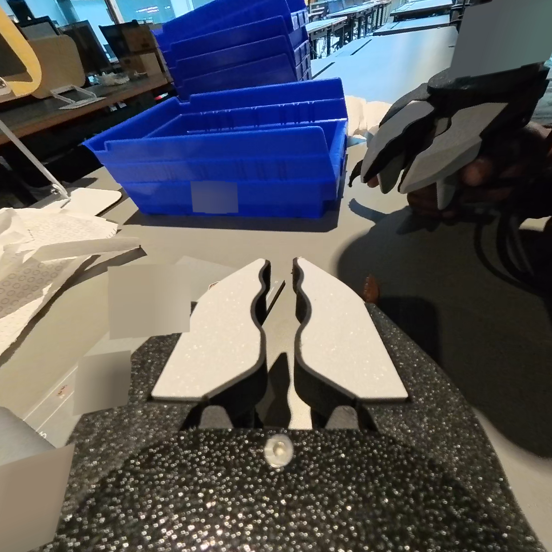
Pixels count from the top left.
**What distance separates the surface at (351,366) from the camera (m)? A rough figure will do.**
0.07

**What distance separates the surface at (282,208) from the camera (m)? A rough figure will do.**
0.30

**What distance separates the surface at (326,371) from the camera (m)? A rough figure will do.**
0.07

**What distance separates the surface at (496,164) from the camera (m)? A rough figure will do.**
0.19

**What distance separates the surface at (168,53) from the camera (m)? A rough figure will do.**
0.55

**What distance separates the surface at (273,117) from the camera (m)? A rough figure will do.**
0.41

